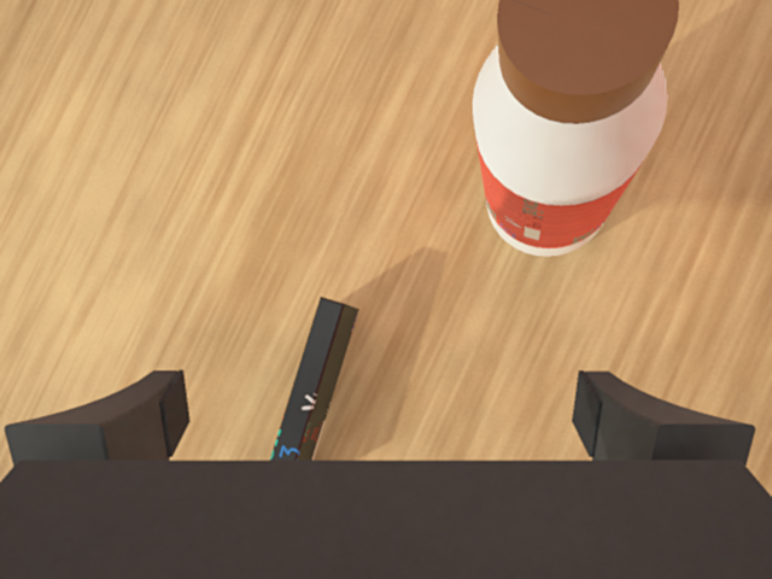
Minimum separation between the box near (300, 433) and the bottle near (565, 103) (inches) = 2
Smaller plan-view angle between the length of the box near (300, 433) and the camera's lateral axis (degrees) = 73
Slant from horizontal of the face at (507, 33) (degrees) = 0
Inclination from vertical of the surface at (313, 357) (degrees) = 90
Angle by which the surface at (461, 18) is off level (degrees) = 0
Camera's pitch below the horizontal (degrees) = 77
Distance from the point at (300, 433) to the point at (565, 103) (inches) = 6
